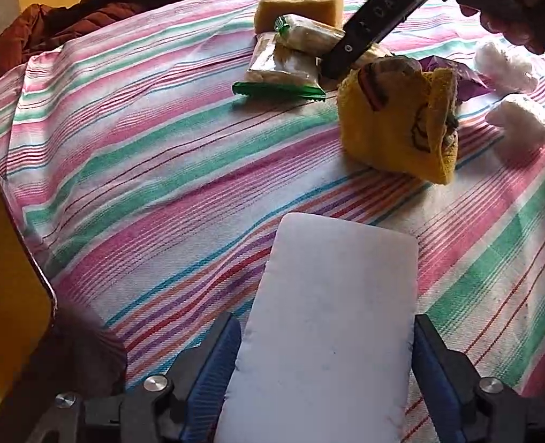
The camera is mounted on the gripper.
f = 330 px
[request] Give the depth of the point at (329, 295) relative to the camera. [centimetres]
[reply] 10.9
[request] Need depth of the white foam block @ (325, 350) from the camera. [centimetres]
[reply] 9.7
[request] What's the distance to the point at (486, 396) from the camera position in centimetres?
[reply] 5.8
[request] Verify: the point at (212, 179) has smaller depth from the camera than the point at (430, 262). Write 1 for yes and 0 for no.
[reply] 0
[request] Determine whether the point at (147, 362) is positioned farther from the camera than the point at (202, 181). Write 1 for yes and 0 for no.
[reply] 0
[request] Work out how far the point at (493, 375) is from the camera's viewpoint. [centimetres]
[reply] 10.6
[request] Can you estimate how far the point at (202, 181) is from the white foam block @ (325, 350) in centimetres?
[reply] 10.9
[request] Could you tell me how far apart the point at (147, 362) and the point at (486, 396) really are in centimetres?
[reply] 11.8
